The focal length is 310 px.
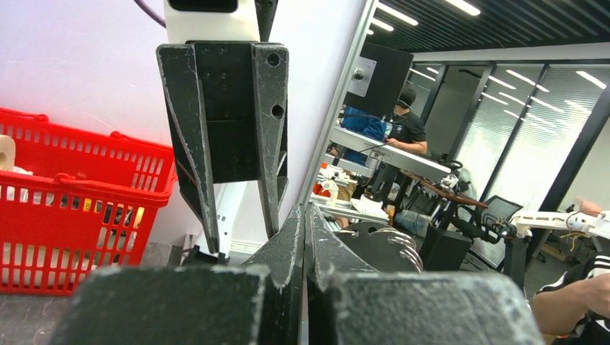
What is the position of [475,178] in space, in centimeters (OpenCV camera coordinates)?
(239.0, 7.8, 445.6)

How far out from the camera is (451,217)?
355.4cm

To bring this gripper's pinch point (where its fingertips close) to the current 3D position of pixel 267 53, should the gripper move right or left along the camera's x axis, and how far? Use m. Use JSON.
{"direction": "left", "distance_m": 0.025}

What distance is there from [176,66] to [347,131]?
0.868 metres

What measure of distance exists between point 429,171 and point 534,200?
365.3 centimetres

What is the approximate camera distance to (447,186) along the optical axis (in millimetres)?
3228

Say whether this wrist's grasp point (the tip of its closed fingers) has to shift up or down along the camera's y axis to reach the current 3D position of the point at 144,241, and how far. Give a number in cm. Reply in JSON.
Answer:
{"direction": "down", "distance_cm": 10.4}

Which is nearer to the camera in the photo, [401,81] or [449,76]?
[401,81]

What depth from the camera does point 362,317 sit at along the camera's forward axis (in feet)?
0.100

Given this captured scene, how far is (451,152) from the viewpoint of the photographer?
16.074 feet

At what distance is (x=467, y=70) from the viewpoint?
5.035m

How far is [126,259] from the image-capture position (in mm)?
556

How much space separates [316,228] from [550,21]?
15.109 feet

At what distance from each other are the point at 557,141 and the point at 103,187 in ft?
15.385

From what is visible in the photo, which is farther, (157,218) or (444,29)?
(444,29)

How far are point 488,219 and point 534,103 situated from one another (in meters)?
1.782

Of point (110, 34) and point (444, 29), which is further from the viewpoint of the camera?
point (444, 29)

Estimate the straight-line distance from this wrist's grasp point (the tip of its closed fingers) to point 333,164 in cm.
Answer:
88.9

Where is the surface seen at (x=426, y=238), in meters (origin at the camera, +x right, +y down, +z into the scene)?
(1.244, 0.702, 3.300)

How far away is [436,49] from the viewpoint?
528.7 cm

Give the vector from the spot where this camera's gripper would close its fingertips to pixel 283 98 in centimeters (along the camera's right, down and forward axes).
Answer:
(-1.6, -6.7, 5.1)

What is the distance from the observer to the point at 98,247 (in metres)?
0.528

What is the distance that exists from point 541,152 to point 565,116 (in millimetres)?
495

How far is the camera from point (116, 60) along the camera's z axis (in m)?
0.699

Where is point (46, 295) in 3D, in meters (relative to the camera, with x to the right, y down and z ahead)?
(-0.462, 0.214, 0.539)

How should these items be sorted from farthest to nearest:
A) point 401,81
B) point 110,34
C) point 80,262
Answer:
point 401,81 > point 110,34 > point 80,262

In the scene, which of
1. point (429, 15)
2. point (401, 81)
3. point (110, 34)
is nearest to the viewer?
point (110, 34)
